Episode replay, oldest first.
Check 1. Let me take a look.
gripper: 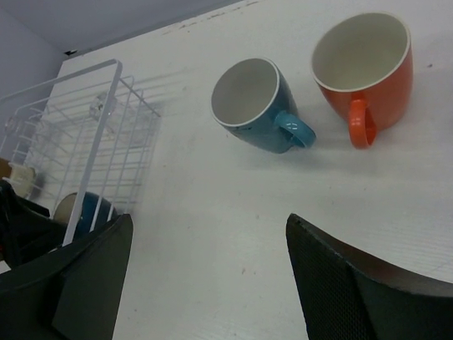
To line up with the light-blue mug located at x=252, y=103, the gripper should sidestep right.
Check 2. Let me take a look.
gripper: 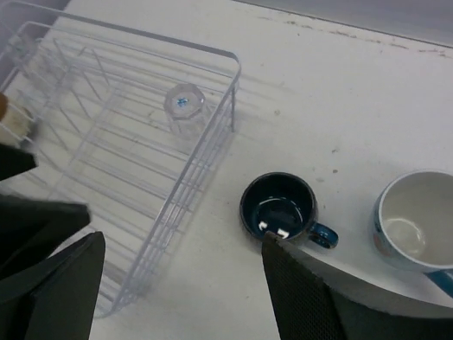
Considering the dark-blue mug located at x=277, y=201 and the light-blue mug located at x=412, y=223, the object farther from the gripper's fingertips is the light-blue mug.
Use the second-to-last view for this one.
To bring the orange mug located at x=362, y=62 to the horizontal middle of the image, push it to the left.
